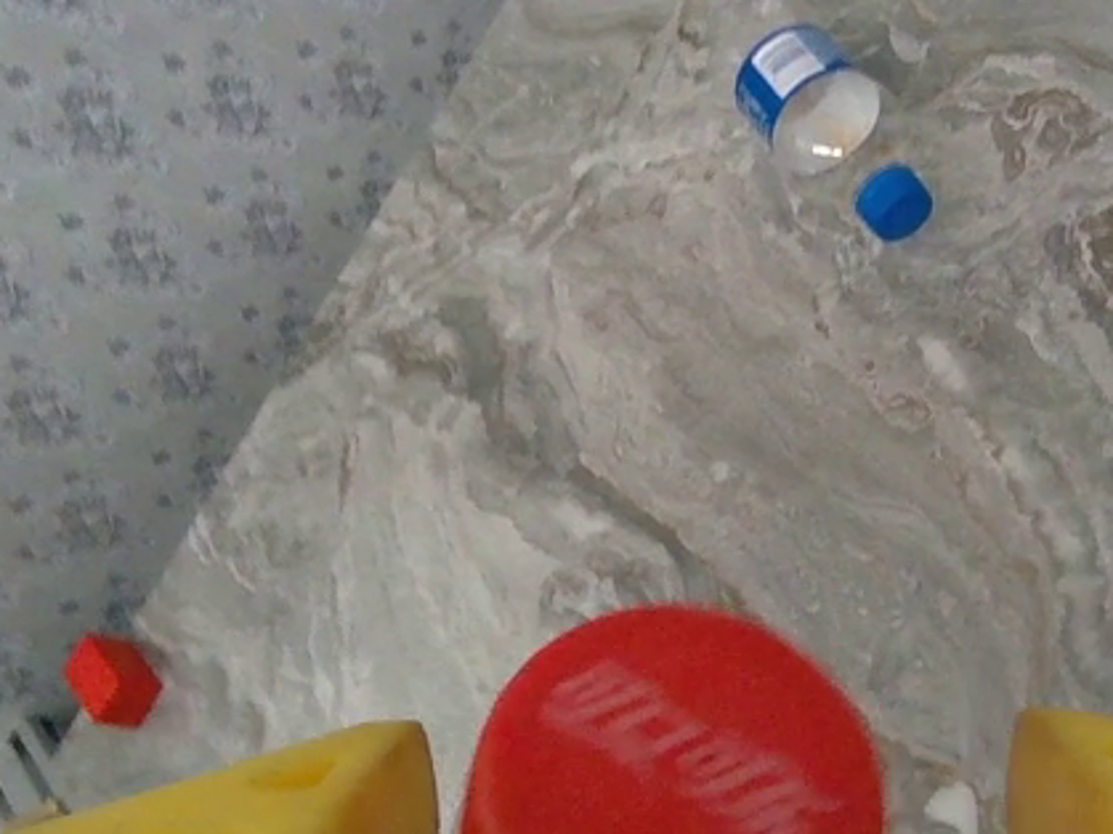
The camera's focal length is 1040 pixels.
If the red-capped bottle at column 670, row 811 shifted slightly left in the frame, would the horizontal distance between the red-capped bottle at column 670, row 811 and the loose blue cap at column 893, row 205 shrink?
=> no
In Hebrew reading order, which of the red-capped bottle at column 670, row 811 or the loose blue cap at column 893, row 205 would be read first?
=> the loose blue cap
